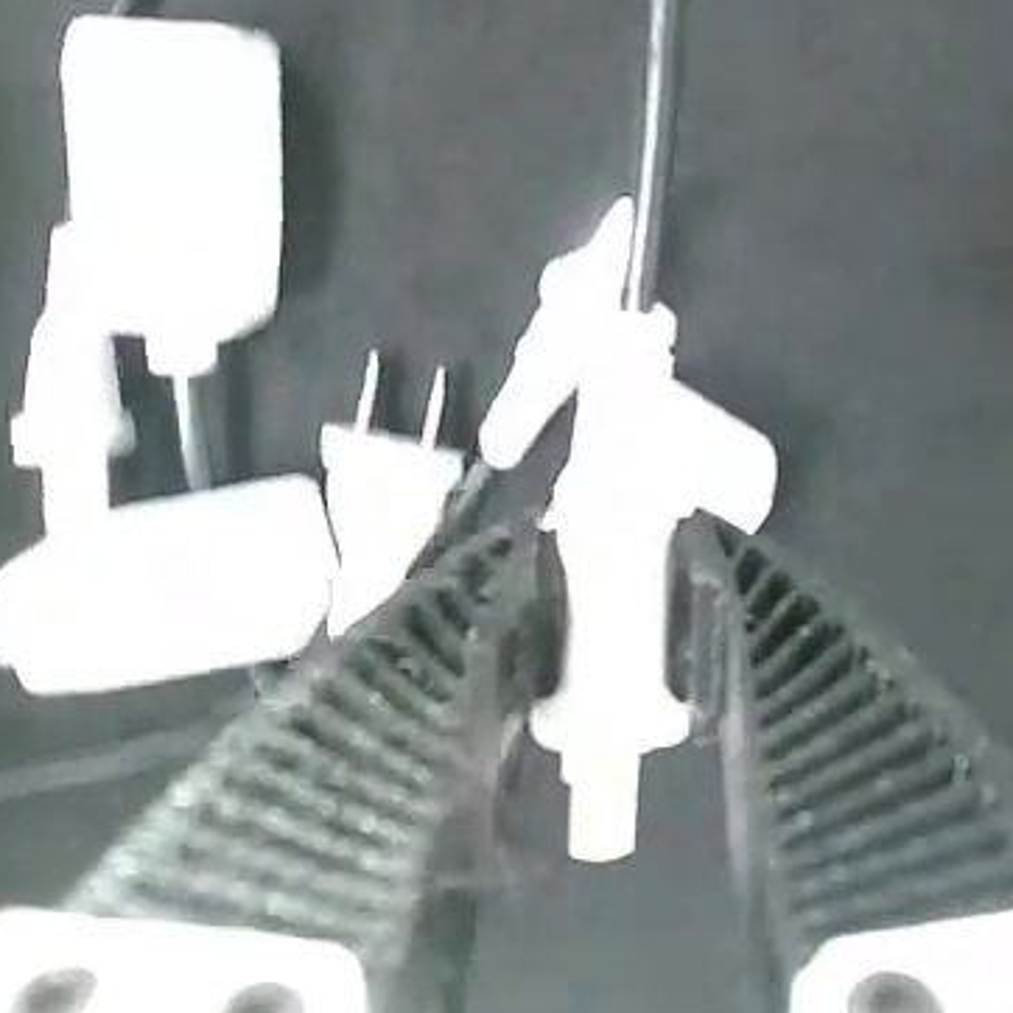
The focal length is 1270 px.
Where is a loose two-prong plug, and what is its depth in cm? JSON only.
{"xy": [390, 477], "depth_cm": 22.3}
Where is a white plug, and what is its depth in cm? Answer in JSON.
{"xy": [636, 449], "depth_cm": 13.2}
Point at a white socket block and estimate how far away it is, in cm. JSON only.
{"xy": [155, 577], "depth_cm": 20.8}
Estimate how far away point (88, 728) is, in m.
0.248
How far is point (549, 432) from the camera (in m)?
0.232
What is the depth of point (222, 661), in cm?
21.5
